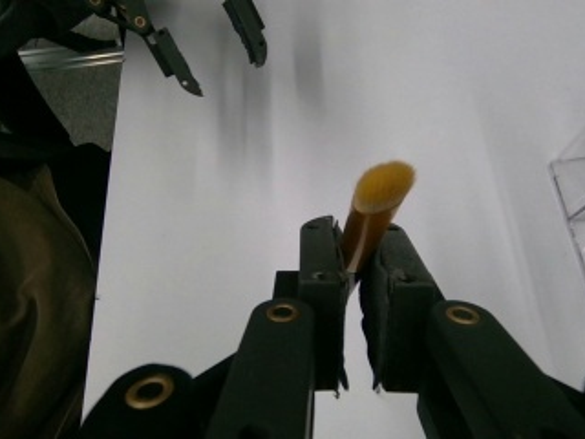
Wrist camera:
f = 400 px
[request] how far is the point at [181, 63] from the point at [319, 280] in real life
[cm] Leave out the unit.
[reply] 19.0
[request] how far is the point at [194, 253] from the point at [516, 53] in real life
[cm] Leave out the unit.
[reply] 27.7
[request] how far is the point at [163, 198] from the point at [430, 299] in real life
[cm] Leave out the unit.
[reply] 24.9
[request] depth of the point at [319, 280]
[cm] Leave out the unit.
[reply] 7.5
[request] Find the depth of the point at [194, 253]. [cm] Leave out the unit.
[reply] 26.9
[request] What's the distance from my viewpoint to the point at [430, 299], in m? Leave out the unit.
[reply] 0.072
